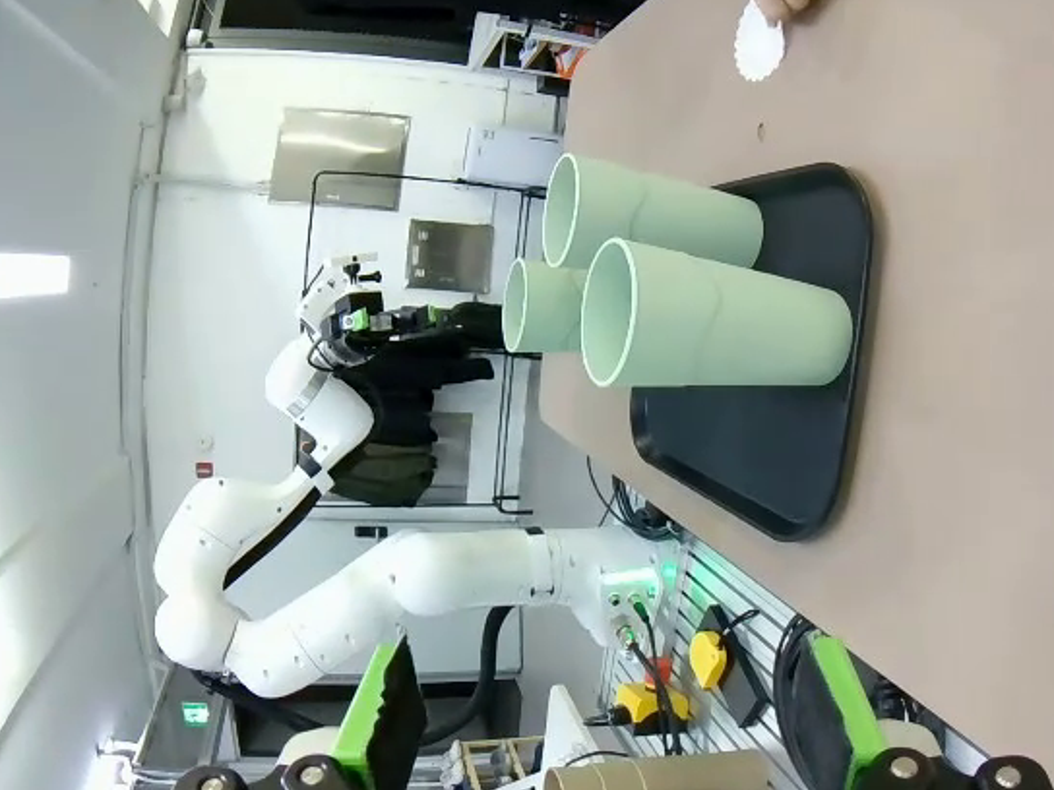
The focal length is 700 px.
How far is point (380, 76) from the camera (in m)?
3.737
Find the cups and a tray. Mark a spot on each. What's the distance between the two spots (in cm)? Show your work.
Cups: pixel (713, 322), depth ≈ 38.3 cm
Tray: pixel (820, 419), depth ≈ 46.1 cm
Gap in the image plane ≈ 10.1 cm
Depth gap = 46.1 − 38.3 = 7.8 cm
Total distance = √(gap in the image plane² + depth gap²) = √(10.1² + 7.8²) = 12.8 cm
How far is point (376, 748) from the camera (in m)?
0.112
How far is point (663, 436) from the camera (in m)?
0.691
